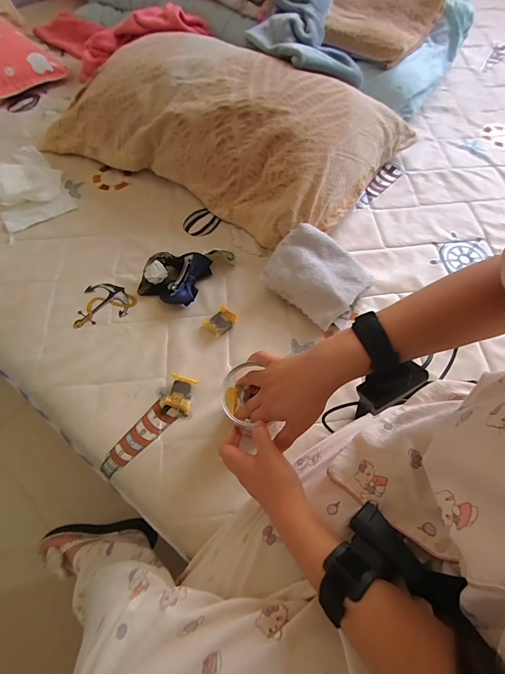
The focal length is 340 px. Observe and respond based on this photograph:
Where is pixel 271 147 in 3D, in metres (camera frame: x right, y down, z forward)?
(0.035, -0.341, 0.617)

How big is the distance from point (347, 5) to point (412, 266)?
661mm

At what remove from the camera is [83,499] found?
1.022 metres

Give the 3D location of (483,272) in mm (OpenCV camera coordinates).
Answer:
(213, -60, 316)

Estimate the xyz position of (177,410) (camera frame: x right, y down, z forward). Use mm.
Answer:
(-116, 112, 528)

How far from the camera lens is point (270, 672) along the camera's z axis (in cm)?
28.2

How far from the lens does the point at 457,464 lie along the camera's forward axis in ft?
0.840

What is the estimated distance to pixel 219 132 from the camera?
2.082 ft

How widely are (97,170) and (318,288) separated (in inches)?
22.40

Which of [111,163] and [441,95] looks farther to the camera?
[441,95]

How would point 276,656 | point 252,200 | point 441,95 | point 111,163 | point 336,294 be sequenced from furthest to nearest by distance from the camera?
point 441,95 → point 111,163 → point 252,200 → point 336,294 → point 276,656

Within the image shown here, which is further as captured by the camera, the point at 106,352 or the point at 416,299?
the point at 106,352

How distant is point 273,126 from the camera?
1.995 ft

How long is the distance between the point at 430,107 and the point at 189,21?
2.058ft

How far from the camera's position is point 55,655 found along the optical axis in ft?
2.845

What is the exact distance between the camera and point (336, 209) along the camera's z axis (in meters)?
0.651

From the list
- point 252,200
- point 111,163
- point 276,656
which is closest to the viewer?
point 276,656

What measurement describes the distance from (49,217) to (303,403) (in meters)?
0.671

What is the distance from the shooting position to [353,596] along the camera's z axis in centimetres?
26.8

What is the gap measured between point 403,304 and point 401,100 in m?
0.662

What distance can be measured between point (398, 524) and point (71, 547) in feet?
2.062

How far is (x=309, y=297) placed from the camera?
0.573 metres

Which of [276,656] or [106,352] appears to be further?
[106,352]
